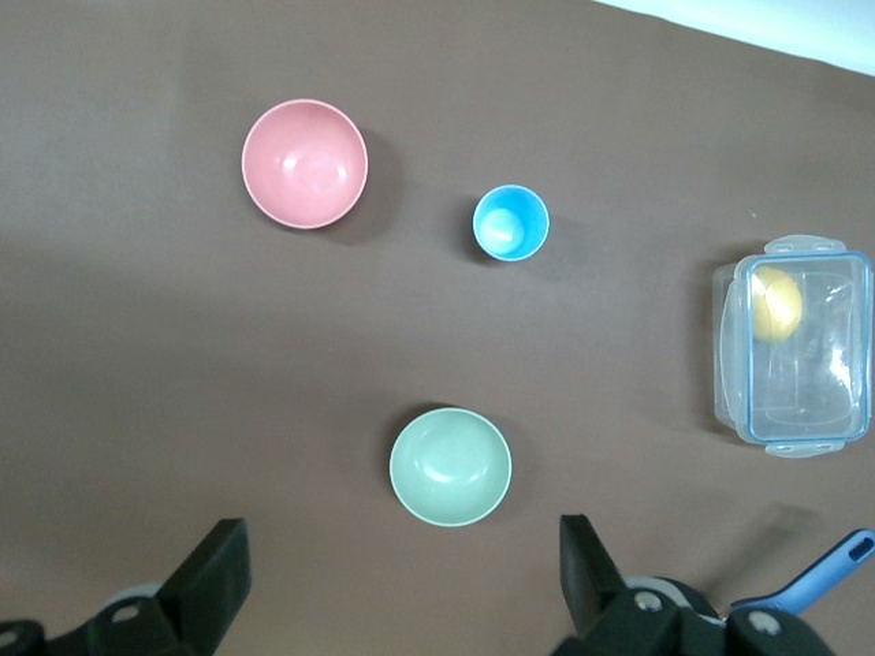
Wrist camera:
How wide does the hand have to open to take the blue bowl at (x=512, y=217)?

82 millimeters

